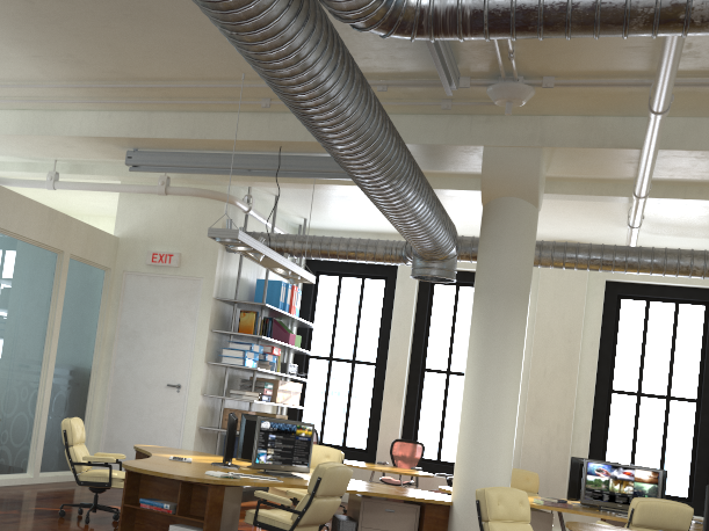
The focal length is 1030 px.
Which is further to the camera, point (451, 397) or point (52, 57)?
point (451, 397)

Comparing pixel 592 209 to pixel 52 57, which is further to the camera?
pixel 592 209

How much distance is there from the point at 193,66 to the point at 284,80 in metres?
3.67

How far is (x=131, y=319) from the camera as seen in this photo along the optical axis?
14.3m

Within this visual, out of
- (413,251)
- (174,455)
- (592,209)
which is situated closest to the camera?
(174,455)

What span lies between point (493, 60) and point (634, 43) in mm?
1064

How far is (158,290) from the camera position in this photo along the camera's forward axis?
14.3 m

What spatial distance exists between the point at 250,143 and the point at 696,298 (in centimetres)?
845

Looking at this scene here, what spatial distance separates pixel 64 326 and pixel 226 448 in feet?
13.5

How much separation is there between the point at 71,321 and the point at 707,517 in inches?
324

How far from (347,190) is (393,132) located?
549cm

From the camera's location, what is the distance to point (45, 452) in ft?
42.6

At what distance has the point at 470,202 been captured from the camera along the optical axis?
571 inches

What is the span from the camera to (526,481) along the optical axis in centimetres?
1417

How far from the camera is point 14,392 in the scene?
12.1 metres

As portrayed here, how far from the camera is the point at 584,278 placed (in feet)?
54.6

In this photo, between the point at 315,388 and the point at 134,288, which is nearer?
the point at 134,288

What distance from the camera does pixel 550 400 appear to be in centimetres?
1645

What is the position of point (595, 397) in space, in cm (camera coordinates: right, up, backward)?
(352, -200, -1675)

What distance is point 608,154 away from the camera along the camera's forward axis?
10387mm

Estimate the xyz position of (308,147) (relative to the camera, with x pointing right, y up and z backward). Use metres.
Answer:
(-0.49, 1.23, -11.01)

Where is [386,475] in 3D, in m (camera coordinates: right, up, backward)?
(0.49, -3.37, -16.96)

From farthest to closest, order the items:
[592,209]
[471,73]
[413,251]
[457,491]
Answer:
[592,209], [413,251], [457,491], [471,73]
